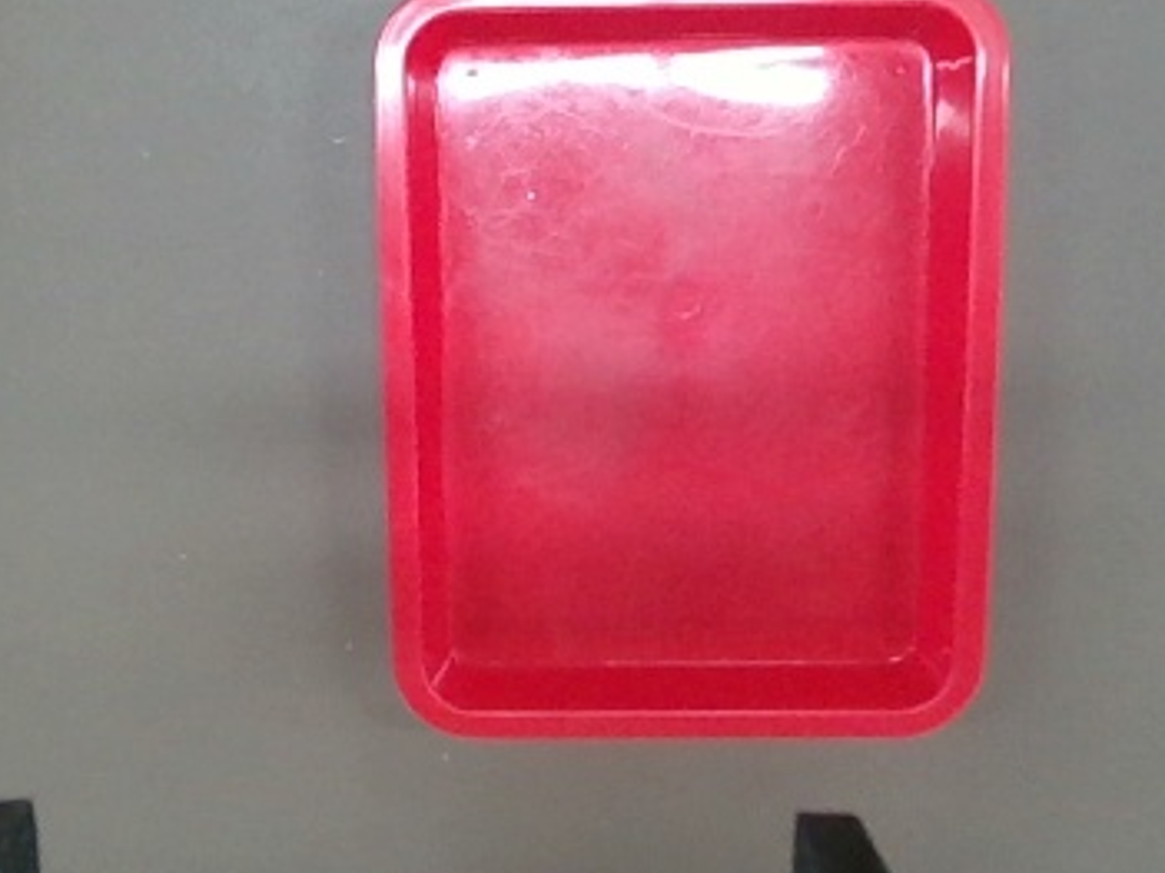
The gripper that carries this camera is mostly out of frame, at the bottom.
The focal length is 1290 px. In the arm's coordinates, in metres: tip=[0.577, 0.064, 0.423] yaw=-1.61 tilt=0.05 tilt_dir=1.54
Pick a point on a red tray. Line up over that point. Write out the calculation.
Red tray: pixel (688, 346)
Going straight down, the gripper lands at: (527, 393)
Error right in the picture ≈ 0.072 m
Error up in the picture ≈ 0.021 m
Picture right, in the arm's axes = (cos(yaw), sin(yaw)) = (cos(-1.61), sin(-1.61)) = (-0.039, -0.999)
Picture up, in the arm's axes = (-sin(yaw), cos(yaw)) = (0.999, -0.039)
Move = error right × picture right + error up × picture up = 0.072 × (-0.039, -0.999) + 0.021 × (0.999, -0.039) = (0.018, -0.073) m
New position = tip + move = (0.577, 0.064) + (0.018, -0.073) = (0.595, -0.009) m
Length of the move = √(0.018² + (-0.073)²) = 0.075 m
Lined up before moving (within 0.02 m)? 0.075 ≥ 0.02, so no
